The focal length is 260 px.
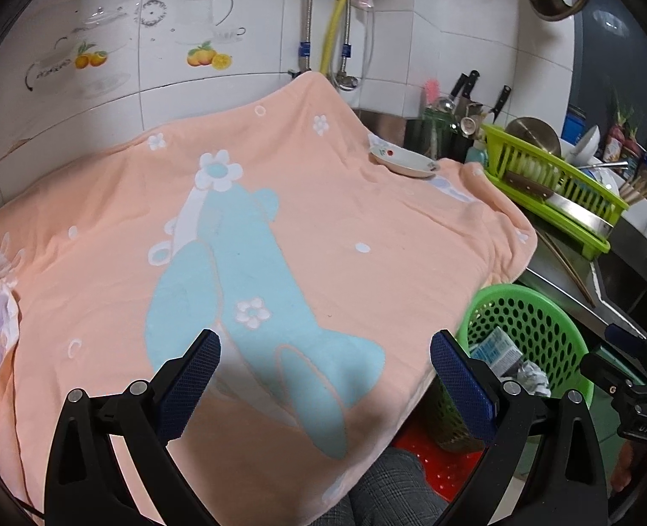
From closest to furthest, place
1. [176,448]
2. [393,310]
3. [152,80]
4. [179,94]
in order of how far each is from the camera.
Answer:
1. [176,448]
2. [393,310]
3. [152,80]
4. [179,94]

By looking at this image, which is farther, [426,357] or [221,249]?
[221,249]

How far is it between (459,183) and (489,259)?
31.2 cm

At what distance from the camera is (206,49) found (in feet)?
1.13

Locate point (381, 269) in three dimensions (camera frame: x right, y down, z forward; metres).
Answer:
(0.070, 0.008, 0.316)

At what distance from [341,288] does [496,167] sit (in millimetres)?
498

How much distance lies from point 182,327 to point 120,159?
1.096 ft

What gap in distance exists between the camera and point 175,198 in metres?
0.42

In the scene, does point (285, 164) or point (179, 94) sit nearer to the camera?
point (179, 94)

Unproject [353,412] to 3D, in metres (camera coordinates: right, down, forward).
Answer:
(0.024, 0.120, 0.184)

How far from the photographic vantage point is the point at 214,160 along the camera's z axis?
1.515ft

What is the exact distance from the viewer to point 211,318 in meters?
0.24

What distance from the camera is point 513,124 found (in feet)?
1.53

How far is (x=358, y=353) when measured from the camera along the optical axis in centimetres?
22.7

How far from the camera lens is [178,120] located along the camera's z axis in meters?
0.39

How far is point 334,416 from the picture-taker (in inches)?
7.14

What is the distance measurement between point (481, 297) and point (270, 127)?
1.685 ft

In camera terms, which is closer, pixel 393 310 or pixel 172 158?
pixel 393 310

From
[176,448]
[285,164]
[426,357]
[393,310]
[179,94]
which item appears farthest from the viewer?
[285,164]

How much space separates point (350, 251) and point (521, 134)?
0.56 m

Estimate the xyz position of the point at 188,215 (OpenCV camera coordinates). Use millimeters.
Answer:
(-226, -78, 392)

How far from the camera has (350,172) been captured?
21.08 inches

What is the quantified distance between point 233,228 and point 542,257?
1.817 ft
